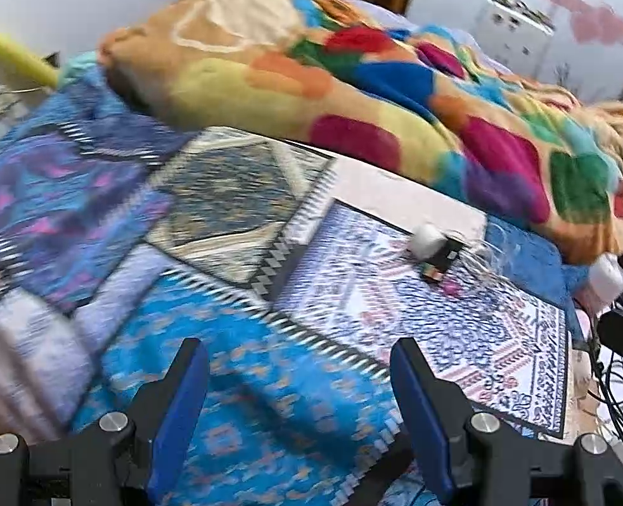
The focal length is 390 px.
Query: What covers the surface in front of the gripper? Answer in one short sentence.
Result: It is covered by a patchwork cloth with differently patterned panels.
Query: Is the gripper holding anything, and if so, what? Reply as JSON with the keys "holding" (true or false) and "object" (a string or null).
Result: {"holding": false, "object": null}
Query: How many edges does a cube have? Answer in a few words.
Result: Twelve edges
Query: What's the range from the camera to the bed at <237, 335>? Round it.
Result: 33 cm.
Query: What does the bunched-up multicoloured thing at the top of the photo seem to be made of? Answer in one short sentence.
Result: It seems to be made of soft, fuzzy fabric.
Query: Work out which of the bright blanket at <427, 94> and point <506, 320> is closer to the camera.
Result: Point <506, 320>.
